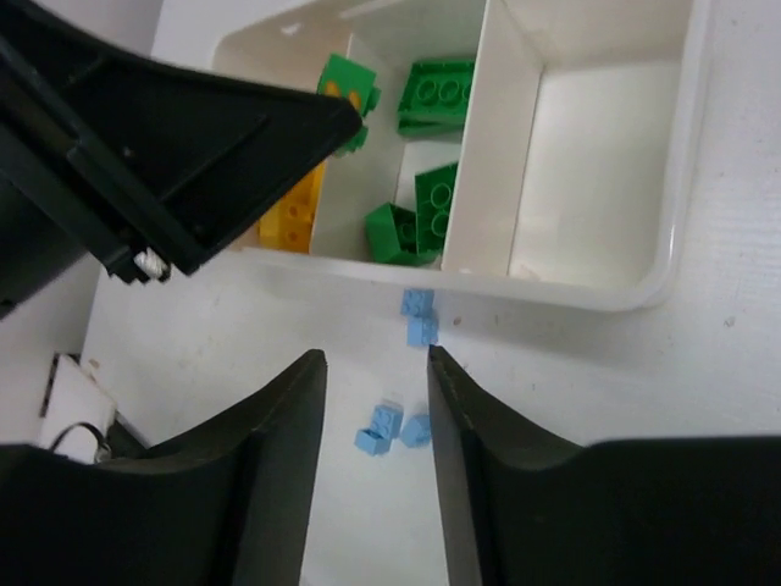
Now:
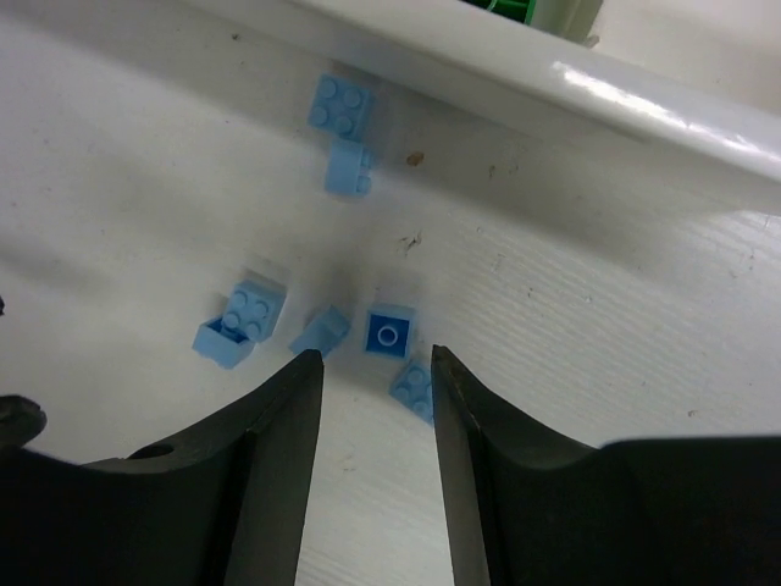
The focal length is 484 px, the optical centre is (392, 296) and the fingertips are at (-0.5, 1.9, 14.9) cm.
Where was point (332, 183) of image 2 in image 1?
[410, 340]
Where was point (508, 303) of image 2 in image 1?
[522, 396]
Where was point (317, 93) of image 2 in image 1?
[403, 298]
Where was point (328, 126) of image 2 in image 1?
[408, 312]
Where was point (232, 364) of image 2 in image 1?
[373, 453]
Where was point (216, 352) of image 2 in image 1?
[366, 446]
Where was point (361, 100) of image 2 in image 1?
[421, 297]
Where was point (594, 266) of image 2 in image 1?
[570, 364]
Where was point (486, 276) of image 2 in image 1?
[506, 381]
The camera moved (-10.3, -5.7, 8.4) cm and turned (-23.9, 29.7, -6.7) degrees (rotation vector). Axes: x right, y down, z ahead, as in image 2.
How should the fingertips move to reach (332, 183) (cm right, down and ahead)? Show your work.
In image 1: (410, 340)
Lens distortion: small
Corrected for the turn = (410, 340) rotated by (23.9, -29.7, 6.7) degrees = (136, 104)
Disparity in x = 136 - 332 = -196 px
Pixels from centre = 136 - 392 = -256 px
Depth = (focal length · move right - pixels from centre · move ahead) / disparity = (484 · (-10.3) - (-256) · 8.4) / (-196) = (-4985.2 - (-2150.4)) / (-196) = -2834.8 / (-196) = 14.5 cm
Right of the camera = (x - centre x) · depth / focal length = (332 - 392) · 14.5 / 484 = -1.8 cm
Down from the camera = (y - centre y) · depth / focal length = (183 - 296) · 14.5 / 484 = -3.4 cm
From the fingertips = (right, down, depth) - fingertips = (-1.8, -3.4, 14.5) - (-0.5, 1.9, 14.9) = (-1.3, -5.3, -0.4) cm
Between the fingers? no
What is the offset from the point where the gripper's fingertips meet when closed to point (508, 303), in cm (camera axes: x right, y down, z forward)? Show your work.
In image 1: (522, 396)
Lens distortion: small
Corrected for the turn = (522, 396) rotated by (23.9, -29.7, 6.7) degrees = (262, 186)
Disparity in x = 262 - 508 = -246 px
Pixels from centre = 262 - 392 = -130 px
Depth = (focal length · move right - pixels from centre · move ahead) / disparity = (484 · (-10.3) - (-130) · 8.4) / (-246) = (-4985.2 - (-1092)) / (-246) = -3893.2 / (-246) = 15.8 cm
Right of the camera = (x - centre x) · depth / focal length = (508 - 392) · 15.8 / 484 = 3.8 cm
Down from the camera = (y - centre y) · depth / focal length = (303 - 296) · 15.8 / 484 = 0.2 cm
From the fingertips = (right, down, depth) - fingertips = (3.8, 0.2, 15.8) - (-0.5, 1.9, 14.9) = (4.3, -1.7, 0.9) cm
Between the fingers? no
